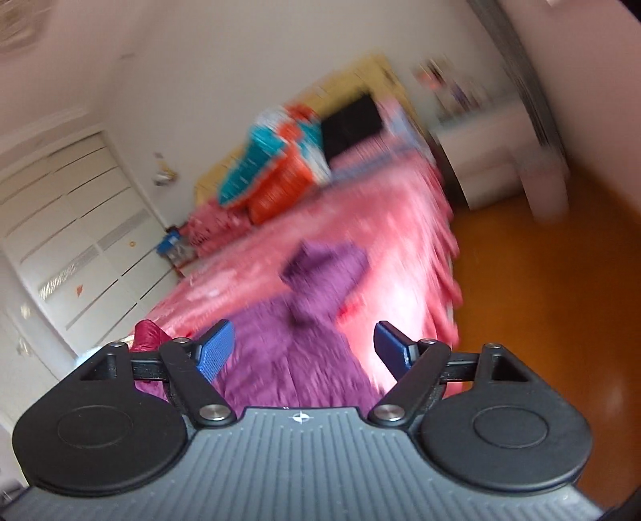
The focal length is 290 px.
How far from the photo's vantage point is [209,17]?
1583mm

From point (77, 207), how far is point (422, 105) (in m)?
2.920

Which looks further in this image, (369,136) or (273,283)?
(369,136)

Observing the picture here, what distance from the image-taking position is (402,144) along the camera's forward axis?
4.190 ft

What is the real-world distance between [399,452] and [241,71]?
2.207 metres

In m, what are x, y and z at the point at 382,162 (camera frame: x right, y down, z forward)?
(0.375, -0.426, 1.355)

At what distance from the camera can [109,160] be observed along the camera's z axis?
8.425ft

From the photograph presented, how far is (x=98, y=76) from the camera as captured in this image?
71.34 inches

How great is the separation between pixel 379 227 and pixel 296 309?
0.384 meters

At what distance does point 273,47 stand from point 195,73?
0.689 m

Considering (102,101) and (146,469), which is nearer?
(146,469)

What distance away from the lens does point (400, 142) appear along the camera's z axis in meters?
1.277

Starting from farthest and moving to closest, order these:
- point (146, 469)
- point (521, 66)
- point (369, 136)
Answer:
point (369, 136) → point (521, 66) → point (146, 469)

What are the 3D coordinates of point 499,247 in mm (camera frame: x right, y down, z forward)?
(804, -15, 1044)

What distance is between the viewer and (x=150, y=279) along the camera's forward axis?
8.678 feet

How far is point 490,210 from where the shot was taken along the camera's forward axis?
1.296 metres

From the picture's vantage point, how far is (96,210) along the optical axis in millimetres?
2348

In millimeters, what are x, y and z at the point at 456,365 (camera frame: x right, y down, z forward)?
(48, 36, 81)

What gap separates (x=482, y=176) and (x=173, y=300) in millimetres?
1747

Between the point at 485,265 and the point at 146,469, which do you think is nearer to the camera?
the point at 146,469

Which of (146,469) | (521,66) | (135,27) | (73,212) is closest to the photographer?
(146,469)

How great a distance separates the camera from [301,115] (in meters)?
1.567

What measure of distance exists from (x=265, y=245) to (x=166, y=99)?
178.0cm
